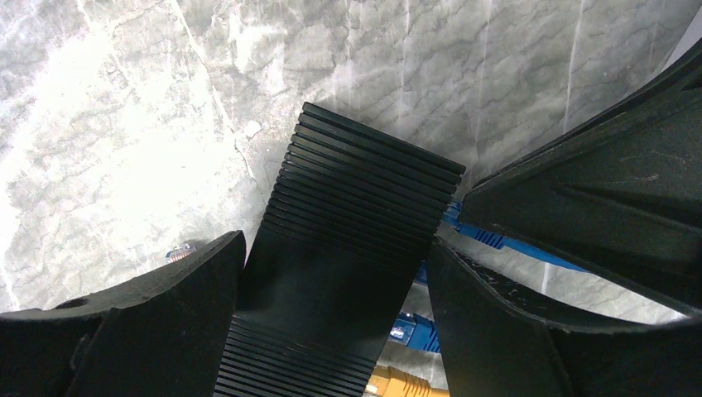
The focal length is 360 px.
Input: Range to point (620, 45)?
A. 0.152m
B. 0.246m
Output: A
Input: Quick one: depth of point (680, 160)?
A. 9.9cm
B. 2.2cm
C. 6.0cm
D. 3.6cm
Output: A
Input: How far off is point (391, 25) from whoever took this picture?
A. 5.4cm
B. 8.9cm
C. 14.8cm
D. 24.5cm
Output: C
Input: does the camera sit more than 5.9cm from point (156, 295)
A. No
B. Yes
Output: B
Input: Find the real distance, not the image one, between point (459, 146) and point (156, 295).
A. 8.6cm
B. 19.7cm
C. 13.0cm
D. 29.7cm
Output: C
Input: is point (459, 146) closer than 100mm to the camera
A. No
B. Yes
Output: A
